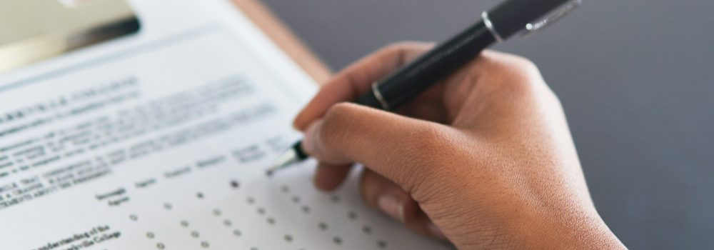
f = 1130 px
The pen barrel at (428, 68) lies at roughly 40 cm from the camera.
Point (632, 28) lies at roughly 51 cm from the camera.
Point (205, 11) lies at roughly 47 cm from the camera.
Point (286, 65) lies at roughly 46 cm from the camera.
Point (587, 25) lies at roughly 51 cm from the camera.
